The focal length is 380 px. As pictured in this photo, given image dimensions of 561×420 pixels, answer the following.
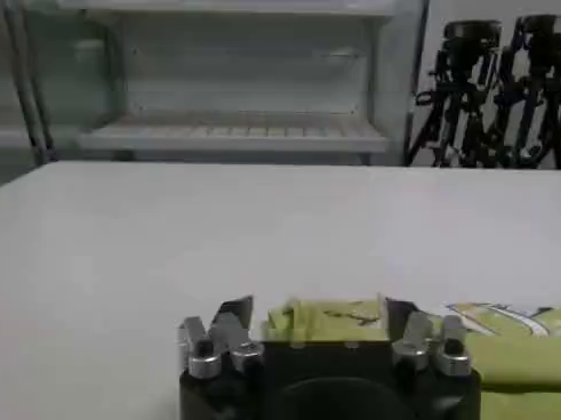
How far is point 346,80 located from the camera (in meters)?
1.361

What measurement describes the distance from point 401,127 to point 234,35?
69.0 centimetres

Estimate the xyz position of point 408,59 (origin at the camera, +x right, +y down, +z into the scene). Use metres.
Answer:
(0.326, -0.382, 0.949)

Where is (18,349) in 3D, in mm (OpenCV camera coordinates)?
(-182, 97, 266)

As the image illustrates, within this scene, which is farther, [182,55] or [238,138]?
[182,55]

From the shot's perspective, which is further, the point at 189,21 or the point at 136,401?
the point at 189,21

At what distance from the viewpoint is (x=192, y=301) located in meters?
0.314

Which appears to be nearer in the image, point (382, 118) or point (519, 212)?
point (519, 212)

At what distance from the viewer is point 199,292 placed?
12.83 inches

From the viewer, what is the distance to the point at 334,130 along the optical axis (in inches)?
47.07

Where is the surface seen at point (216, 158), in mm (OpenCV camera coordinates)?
(-236, -192, 1410)

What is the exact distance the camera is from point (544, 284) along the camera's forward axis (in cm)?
33.5

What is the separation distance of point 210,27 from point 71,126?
564 mm

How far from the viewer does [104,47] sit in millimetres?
1294

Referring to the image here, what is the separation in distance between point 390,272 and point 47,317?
0.292 m

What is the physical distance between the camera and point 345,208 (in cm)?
49.1

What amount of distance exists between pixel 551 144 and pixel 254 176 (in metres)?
1.260

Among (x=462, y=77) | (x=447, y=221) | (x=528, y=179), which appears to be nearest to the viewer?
(x=447, y=221)

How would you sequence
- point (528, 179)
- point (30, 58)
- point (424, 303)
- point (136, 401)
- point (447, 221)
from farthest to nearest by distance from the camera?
point (30, 58) > point (528, 179) > point (447, 221) > point (424, 303) > point (136, 401)

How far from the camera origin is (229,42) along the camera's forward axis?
1319 millimetres

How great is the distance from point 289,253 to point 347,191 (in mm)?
196

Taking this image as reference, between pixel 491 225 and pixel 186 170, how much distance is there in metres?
0.452

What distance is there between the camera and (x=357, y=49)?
1315 millimetres
